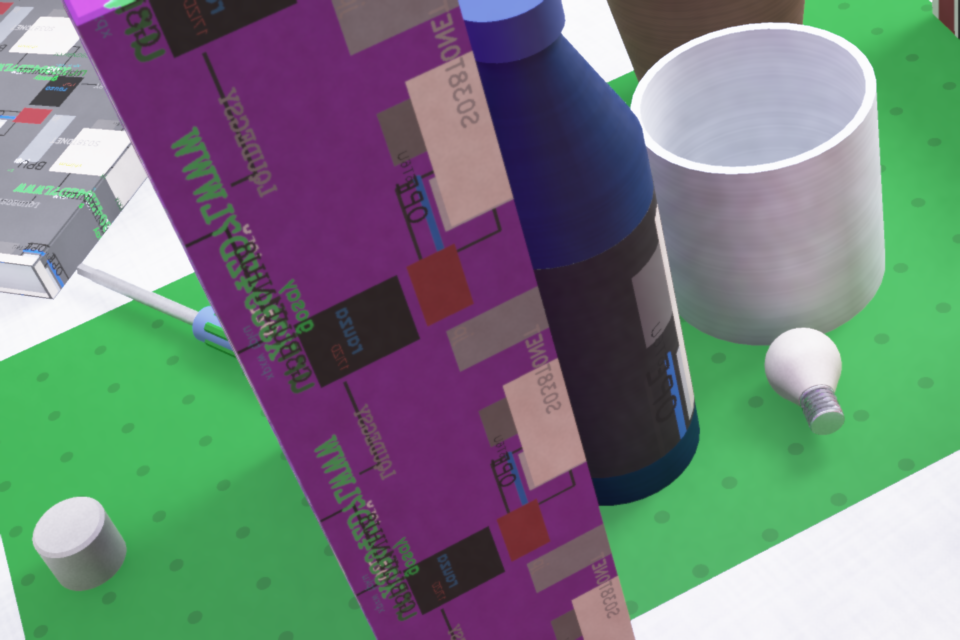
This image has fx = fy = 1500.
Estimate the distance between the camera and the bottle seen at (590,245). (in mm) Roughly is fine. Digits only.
418
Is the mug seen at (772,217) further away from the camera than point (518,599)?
yes
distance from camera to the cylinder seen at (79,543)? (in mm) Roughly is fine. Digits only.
508
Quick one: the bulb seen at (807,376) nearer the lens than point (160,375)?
yes
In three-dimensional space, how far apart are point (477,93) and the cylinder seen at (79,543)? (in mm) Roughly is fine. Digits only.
301
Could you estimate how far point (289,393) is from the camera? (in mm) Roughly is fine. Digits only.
288
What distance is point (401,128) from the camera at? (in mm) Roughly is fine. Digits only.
263
